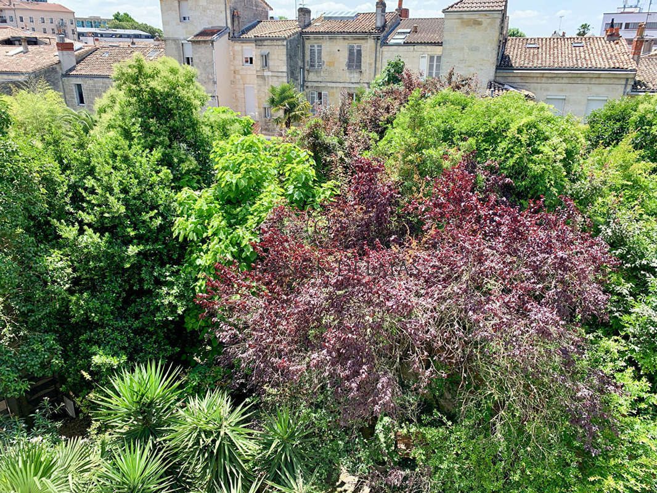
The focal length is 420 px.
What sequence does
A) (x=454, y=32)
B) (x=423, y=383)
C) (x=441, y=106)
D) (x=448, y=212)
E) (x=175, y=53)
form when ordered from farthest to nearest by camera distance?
(x=175, y=53), (x=454, y=32), (x=441, y=106), (x=448, y=212), (x=423, y=383)

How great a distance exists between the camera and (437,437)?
655cm

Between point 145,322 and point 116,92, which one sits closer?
point 145,322

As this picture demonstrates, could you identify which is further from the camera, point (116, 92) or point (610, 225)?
point (116, 92)

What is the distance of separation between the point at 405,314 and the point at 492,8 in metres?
19.9

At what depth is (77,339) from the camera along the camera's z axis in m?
8.69

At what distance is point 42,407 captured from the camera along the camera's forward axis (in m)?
10.0

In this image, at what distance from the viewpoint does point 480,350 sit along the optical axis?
644 centimetres

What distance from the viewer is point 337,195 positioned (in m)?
10.8

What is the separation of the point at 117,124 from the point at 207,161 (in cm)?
251

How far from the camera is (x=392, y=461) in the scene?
7098 millimetres

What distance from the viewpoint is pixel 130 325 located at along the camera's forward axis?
28.5 feet

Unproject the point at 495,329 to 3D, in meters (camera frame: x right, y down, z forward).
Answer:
(2.37, 1.18, 5.89)

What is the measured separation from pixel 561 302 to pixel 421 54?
78.4ft

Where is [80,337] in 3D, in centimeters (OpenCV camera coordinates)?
(-498, 182, 833)

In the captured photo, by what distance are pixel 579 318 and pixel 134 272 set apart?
28.7 feet

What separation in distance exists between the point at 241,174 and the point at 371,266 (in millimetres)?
4265

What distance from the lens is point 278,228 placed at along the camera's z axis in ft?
26.8

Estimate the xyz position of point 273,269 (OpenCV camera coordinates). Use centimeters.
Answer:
(-99, 42, 755)

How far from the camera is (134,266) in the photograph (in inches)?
358

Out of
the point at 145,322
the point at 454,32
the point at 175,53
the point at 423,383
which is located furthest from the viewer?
the point at 175,53

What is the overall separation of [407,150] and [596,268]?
4424mm

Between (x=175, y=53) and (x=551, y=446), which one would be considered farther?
(x=175, y=53)
